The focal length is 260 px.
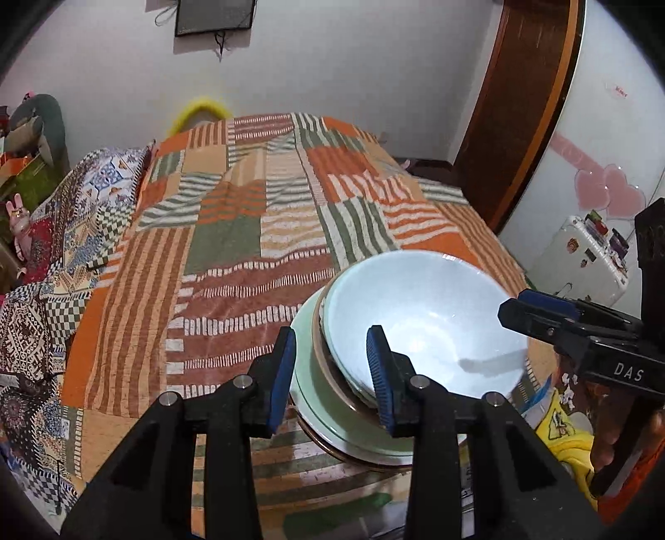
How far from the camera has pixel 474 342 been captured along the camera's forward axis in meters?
0.17

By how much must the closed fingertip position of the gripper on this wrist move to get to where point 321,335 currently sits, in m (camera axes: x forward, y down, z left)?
(0.020, 0.006, 0.007)

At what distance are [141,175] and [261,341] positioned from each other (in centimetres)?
61.5

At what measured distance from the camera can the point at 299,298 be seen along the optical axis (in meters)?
0.26

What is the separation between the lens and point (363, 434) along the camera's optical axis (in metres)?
0.15

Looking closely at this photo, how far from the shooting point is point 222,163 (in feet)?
1.85

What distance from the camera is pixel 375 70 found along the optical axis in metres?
1.26

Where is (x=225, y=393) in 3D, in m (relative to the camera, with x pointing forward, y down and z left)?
(0.070, 0.040, 0.035)

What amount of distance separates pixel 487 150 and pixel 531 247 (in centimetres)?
106.2

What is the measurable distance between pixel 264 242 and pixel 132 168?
1.752ft

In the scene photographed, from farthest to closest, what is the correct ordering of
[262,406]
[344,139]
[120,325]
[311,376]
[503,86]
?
[503,86] > [344,139] > [120,325] > [311,376] > [262,406]

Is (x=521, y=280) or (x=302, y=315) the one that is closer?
(x=302, y=315)

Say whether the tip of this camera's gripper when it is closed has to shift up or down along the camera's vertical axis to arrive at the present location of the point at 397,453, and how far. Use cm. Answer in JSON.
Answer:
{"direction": "down", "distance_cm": 9.2}

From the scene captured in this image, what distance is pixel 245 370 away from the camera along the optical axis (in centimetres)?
20.9

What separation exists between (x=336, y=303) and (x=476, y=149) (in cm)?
226.9

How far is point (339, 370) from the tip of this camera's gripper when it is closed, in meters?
0.02

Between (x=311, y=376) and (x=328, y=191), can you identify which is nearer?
(x=311, y=376)

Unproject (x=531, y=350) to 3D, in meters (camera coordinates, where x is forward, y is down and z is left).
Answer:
(0.244, 0.106, -0.256)

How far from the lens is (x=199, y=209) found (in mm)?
364

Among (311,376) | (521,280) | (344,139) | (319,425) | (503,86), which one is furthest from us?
(503,86)

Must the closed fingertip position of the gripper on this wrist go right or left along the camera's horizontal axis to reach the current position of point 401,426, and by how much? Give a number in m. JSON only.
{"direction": "right", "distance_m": 0.020}

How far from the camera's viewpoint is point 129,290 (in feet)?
0.82

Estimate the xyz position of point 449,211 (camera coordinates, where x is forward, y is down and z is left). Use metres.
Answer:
(0.428, -0.106, -0.214)

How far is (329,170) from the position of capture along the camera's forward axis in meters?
0.48

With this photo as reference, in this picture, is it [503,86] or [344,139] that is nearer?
[344,139]

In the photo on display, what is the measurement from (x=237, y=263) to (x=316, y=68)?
1.42 meters

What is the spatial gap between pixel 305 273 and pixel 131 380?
8.85 inches
